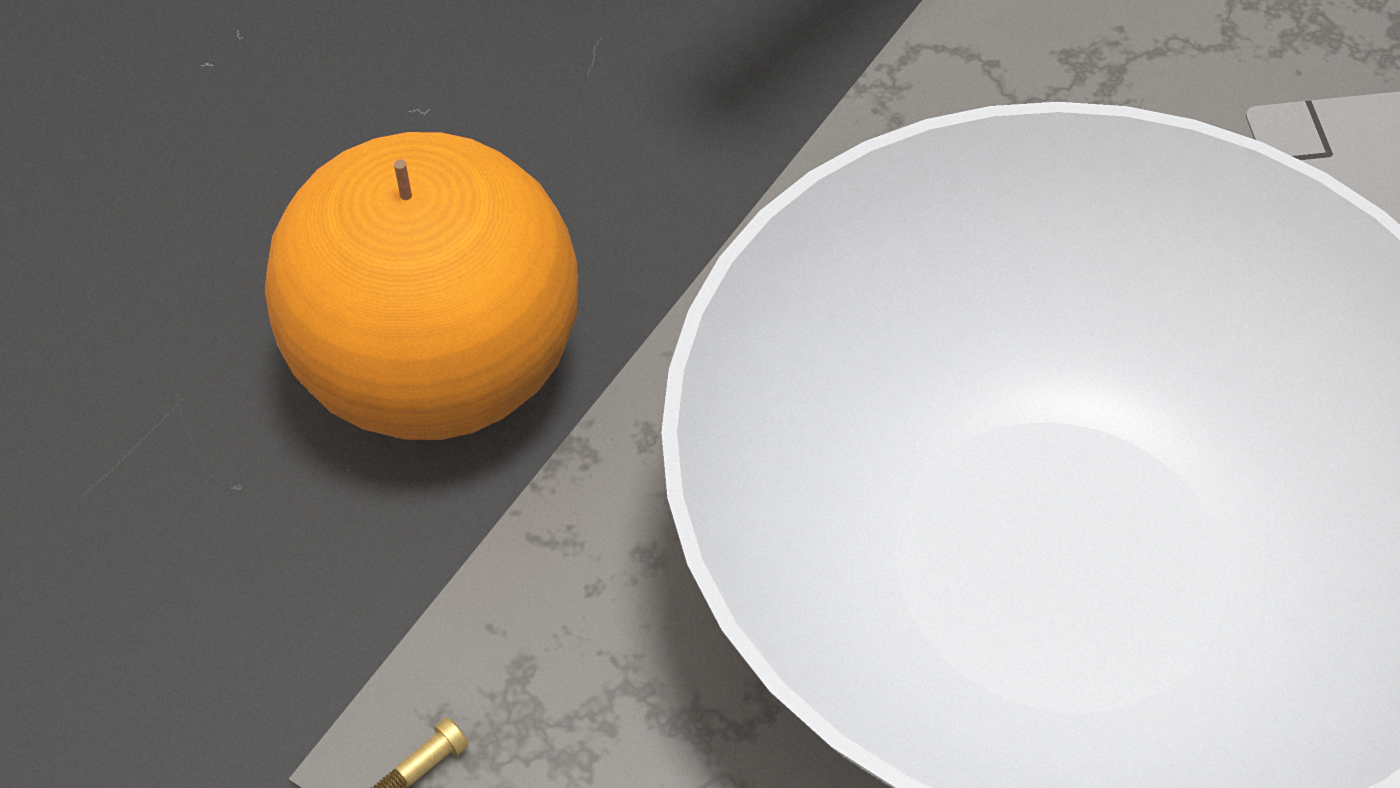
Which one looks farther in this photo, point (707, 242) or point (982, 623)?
point (707, 242)

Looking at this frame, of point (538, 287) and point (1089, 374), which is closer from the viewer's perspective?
point (538, 287)

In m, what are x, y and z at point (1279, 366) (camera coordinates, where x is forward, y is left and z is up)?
(0.436, -0.129, 0.006)

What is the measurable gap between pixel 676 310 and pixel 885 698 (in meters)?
0.116

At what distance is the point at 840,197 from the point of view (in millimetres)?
426

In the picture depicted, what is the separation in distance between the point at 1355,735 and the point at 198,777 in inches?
9.13

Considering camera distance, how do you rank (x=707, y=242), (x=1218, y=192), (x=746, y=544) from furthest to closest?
(x=707, y=242) > (x=1218, y=192) > (x=746, y=544)

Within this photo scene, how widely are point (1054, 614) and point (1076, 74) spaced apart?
161mm

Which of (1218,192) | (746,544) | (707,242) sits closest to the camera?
(746,544)

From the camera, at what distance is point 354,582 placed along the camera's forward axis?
431 mm

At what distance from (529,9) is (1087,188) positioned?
169mm

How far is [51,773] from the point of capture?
1.334ft

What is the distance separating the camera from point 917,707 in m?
0.404

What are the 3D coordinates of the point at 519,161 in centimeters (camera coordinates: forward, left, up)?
(49.8, 4.6, 5.9)

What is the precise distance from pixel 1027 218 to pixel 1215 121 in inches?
3.49

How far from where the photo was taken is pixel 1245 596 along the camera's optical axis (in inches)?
16.64

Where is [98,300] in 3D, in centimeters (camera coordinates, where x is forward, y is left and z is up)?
(47.4, 14.5, 2.3)

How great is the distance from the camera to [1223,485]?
43.8 cm

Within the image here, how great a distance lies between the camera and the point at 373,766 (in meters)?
0.406

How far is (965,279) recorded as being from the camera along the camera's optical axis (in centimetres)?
44.7

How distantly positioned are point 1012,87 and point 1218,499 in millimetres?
131

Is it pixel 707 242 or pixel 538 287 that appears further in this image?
pixel 707 242

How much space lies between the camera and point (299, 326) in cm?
41.3
